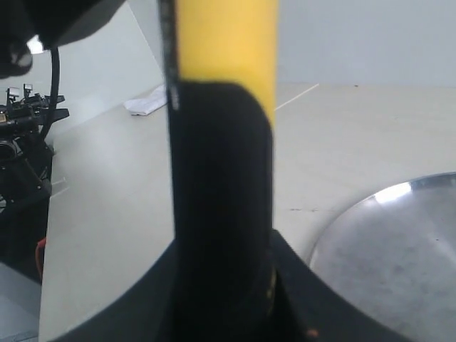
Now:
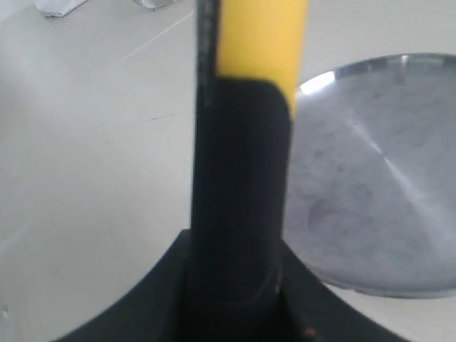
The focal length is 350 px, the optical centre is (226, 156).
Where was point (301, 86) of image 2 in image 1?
[375, 195]
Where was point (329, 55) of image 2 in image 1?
[402, 165]
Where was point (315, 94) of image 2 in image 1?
[390, 204]
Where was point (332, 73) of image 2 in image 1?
[408, 184]
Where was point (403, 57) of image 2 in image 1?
out of view
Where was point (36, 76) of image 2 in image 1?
[119, 165]
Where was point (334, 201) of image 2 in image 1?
[419, 327]
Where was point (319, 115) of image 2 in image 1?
[396, 226]
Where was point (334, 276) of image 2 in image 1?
out of view
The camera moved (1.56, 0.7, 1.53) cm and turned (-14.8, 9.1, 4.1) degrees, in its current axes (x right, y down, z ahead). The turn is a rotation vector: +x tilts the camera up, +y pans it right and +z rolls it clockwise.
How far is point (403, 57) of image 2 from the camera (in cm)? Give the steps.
In image 1: out of view, so can't triangulate
Depth ≈ 36.9 cm
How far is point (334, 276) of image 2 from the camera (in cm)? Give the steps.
In image 1: out of view, so can't triangulate
Depth ≈ 24.6 cm
